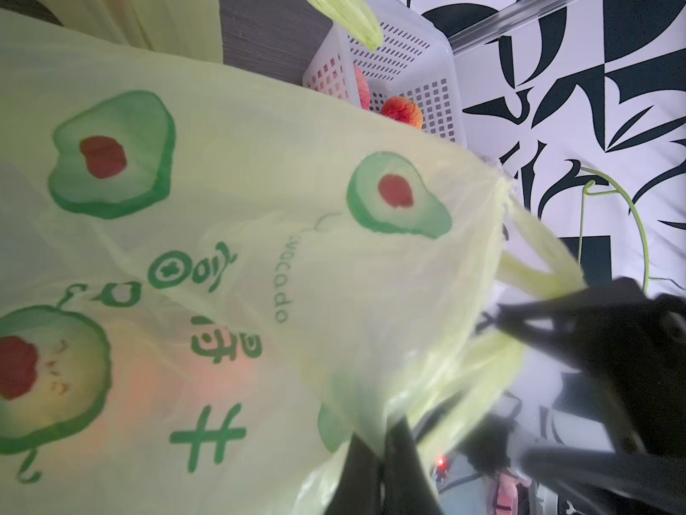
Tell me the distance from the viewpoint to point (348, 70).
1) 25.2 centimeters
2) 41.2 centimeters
1
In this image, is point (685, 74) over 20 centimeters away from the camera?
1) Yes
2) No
1
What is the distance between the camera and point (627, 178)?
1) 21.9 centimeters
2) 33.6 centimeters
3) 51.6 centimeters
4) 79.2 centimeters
3
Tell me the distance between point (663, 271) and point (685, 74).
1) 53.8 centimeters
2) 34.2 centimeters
2
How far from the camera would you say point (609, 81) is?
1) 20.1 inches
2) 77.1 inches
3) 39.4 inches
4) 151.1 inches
1
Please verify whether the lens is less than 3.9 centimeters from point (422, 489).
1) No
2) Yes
1
